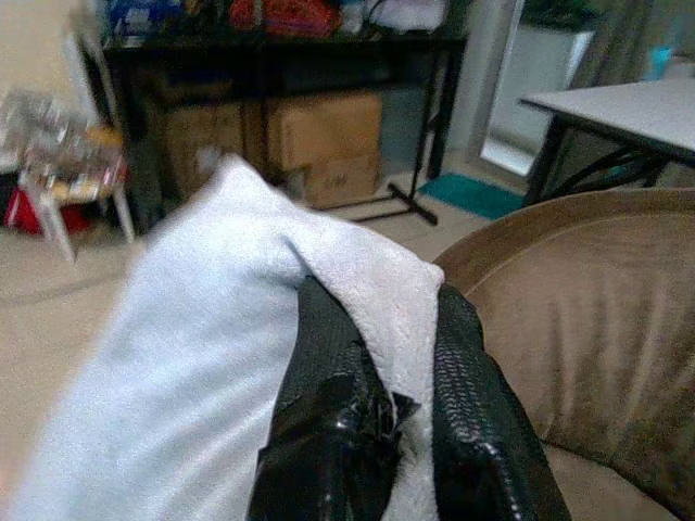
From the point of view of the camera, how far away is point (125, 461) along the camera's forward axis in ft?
0.31

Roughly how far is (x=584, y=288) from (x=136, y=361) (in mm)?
535

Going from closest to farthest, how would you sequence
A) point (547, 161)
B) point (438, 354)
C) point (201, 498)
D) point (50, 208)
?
point (438, 354) → point (201, 498) → point (547, 161) → point (50, 208)

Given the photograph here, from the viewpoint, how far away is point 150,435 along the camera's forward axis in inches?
3.75

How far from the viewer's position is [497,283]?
0.53 metres

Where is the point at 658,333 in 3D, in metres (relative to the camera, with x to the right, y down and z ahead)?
(0.360, 0.089, 0.515)

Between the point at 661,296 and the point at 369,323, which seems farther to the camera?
the point at 661,296

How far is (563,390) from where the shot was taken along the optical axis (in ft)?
1.82

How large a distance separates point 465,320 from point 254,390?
0.05 m

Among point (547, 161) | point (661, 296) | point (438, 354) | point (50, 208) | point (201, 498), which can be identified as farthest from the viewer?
point (50, 208)

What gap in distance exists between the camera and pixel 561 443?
0.59 metres

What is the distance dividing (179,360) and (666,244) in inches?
23.14

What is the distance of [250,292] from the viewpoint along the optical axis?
98 mm

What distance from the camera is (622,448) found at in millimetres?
567

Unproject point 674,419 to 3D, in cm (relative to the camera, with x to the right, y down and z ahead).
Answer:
(38.1, 19.0, 52.0)

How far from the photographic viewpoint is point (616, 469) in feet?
1.92

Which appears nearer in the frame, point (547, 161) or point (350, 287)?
point (350, 287)

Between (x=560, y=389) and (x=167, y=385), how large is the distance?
1.849ft

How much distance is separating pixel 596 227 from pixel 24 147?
1.54m

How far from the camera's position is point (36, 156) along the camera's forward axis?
51.32 inches

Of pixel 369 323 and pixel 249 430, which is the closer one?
pixel 369 323

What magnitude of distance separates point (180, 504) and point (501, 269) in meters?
0.50

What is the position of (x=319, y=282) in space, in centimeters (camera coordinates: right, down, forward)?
(-0.6, 0.5, 8.4)
